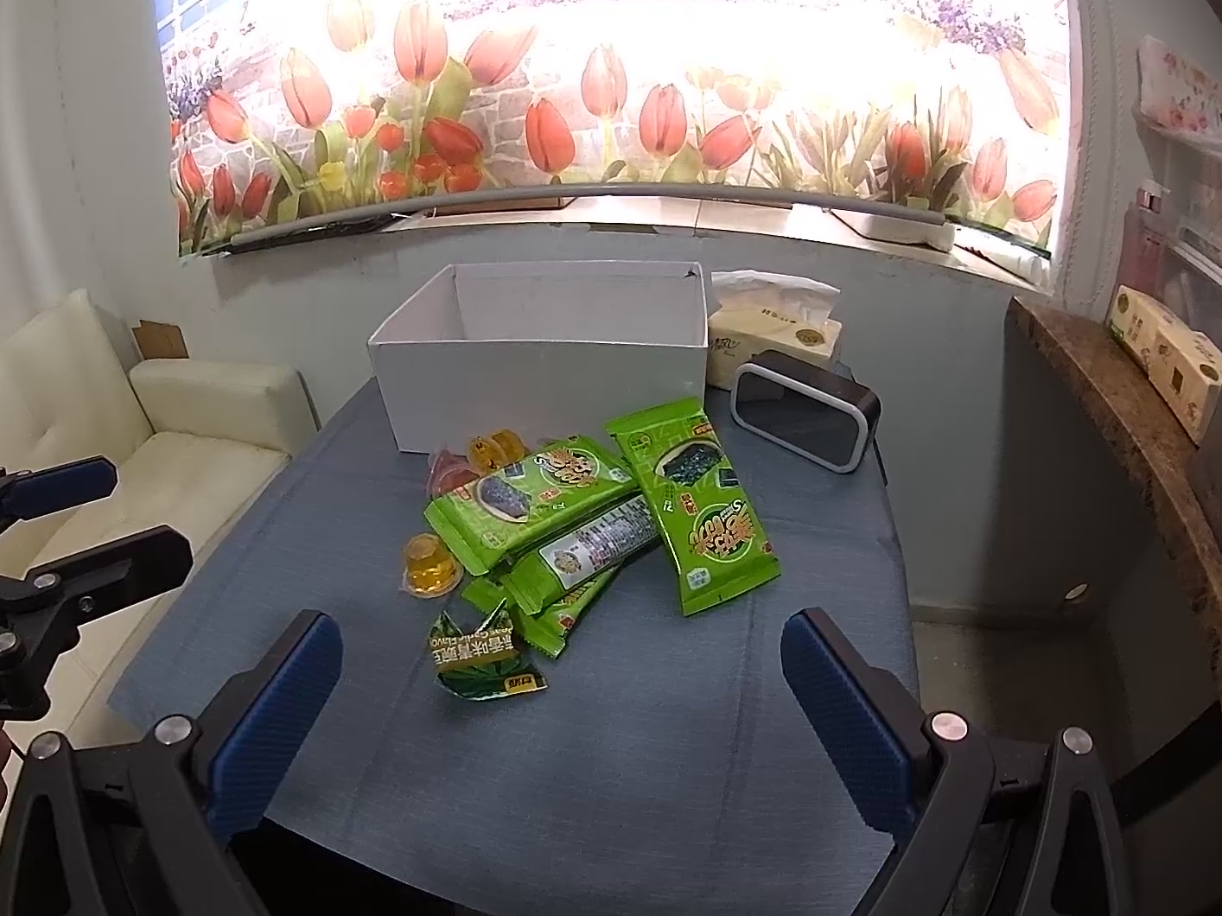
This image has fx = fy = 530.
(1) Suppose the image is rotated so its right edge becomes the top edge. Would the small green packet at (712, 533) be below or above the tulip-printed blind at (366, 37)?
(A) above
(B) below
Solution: A
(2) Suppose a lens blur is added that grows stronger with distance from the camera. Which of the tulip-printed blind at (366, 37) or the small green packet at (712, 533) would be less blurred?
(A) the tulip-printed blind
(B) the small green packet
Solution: B
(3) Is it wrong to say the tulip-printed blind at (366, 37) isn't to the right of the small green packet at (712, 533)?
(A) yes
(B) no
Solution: B
